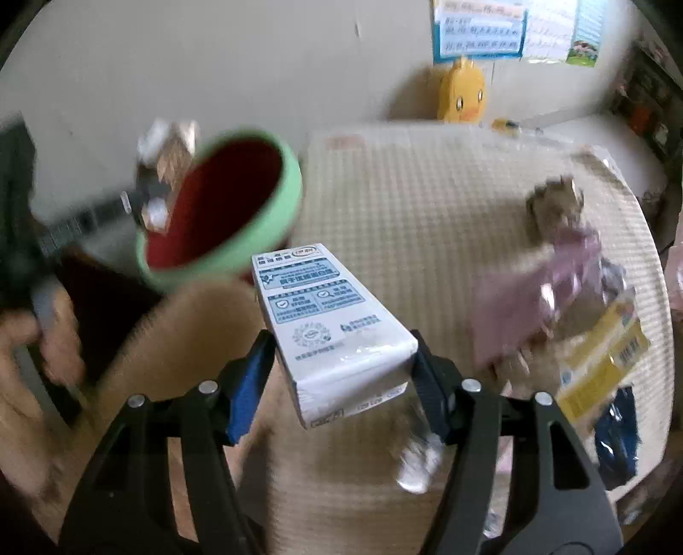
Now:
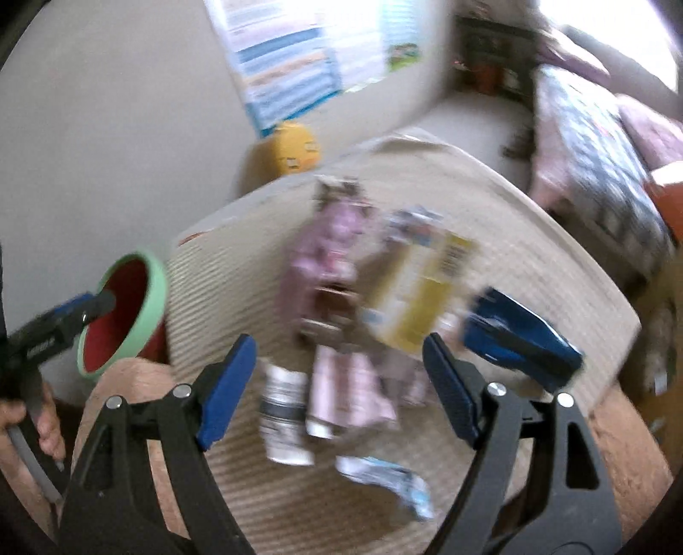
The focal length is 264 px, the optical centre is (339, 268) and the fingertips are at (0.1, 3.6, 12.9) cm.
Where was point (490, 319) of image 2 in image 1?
[617, 414]
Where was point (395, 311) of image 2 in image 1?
[579, 377]
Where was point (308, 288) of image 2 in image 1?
[538, 322]
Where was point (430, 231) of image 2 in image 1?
[632, 314]
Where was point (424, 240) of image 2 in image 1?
[626, 320]
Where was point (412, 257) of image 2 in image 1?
[613, 332]
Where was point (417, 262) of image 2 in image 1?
[613, 338]
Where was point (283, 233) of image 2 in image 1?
[471, 198]
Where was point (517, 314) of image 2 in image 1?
[629, 417]
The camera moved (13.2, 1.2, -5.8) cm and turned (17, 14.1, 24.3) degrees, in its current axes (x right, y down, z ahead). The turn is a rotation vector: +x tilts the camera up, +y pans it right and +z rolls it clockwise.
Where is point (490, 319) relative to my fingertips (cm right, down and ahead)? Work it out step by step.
Match in image 1: (617, 414)
Lens distortion: too large to triangulate
Estimated depth ≈ 18.9 cm
Right of the camera ≈ 12.4 cm
Down from the camera ≈ 4.3 cm
From the fingertips = (right, down, depth) - fingertips = (12.4, 4.3, 18.9) - (0.1, 3.6, 12.9) = (12.3, 0.7, 6.0) cm
Between the fingers? no
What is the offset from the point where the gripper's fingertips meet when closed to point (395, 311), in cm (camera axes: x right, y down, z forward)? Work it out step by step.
Match in image 1: (579, 377)
Lens distortion: too large to triangulate
Estimated depth ≈ 20.6 cm
Right of the camera = (x - centre x) × depth / focal length = (395 - 339) × 20.6 / 264 = 4.4 cm
Down from the camera = (y - centre y) × depth / focal length = (311 - 268) × 20.6 / 264 = 3.4 cm
From the fingertips = (right, down, depth) - fingertips = (4.4, 3.4, 20.6) - (0.1, 3.6, 12.9) = (4.3, -0.2, 7.7) cm
Between the fingers? no
